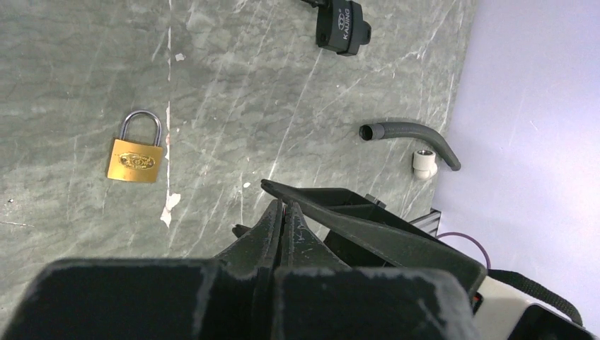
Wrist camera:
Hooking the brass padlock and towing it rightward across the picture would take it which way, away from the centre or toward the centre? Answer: Toward the centre
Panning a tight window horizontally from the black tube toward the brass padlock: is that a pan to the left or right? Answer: Left
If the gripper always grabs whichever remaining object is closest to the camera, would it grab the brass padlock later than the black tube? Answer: No
